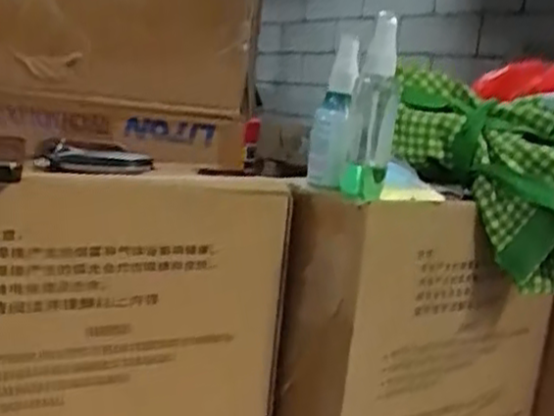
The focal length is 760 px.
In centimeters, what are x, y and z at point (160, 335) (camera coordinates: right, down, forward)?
(-8.4, 9.1, 55.0)

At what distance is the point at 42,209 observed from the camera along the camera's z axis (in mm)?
490

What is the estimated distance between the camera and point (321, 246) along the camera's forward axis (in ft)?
1.932

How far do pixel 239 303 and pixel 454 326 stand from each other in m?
0.192

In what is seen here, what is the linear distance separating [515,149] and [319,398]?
0.850 feet

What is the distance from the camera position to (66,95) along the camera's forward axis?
0.771m

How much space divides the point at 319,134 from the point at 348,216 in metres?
0.082

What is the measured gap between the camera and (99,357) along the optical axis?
52.9 centimetres

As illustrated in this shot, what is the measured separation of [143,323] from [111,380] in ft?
0.147

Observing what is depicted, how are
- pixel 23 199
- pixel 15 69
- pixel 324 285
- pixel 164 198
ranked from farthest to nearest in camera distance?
pixel 15 69 → pixel 324 285 → pixel 164 198 → pixel 23 199

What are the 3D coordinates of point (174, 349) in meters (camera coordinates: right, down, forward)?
(-0.075, 0.103, 0.558)

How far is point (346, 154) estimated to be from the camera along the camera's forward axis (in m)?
0.611

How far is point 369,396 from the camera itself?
595mm

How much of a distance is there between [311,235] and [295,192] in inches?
1.42

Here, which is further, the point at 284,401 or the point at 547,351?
the point at 547,351

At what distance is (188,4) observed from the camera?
0.780 meters

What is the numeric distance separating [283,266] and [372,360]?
3.92 inches

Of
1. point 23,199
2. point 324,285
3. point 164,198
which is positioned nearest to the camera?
point 23,199

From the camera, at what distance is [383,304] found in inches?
23.04

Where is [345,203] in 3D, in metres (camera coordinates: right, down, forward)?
(0.051, -0.003, 0.569)

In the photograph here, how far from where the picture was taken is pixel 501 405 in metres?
0.714

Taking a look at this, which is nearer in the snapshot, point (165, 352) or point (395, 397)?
point (165, 352)
